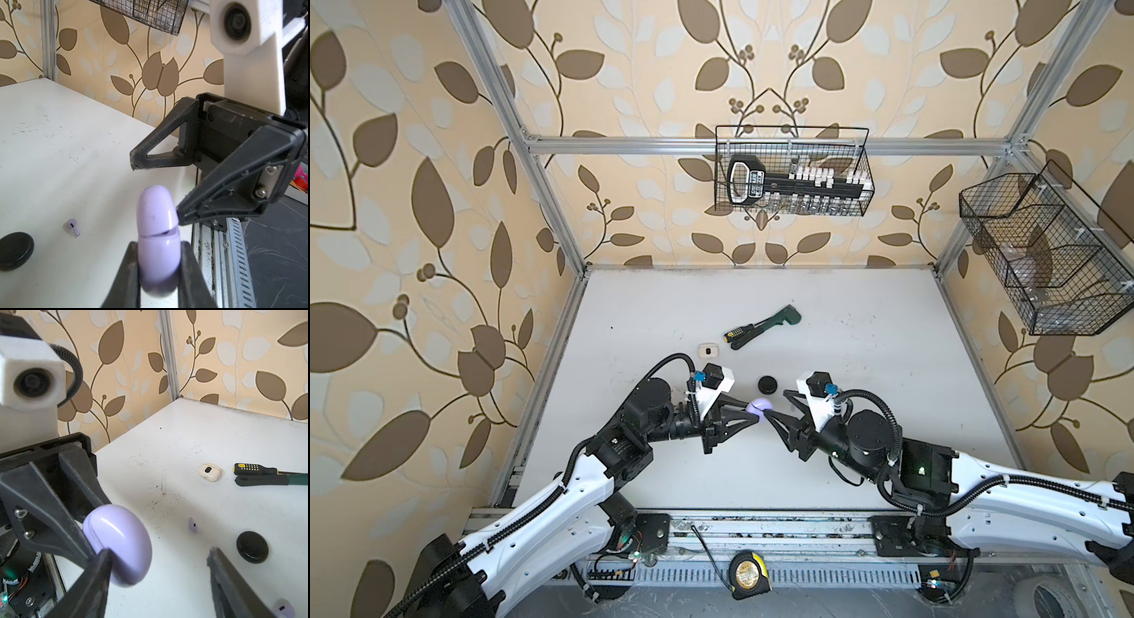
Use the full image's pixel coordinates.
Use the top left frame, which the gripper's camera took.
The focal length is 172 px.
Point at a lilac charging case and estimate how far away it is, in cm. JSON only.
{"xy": [158, 213], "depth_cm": 8.1}
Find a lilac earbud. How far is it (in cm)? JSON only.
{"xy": [72, 227], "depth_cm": 30.5}
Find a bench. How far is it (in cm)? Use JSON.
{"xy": [33, 133], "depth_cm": 45.9}
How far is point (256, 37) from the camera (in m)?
0.094
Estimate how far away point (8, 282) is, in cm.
23.3
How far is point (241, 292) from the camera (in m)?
0.324
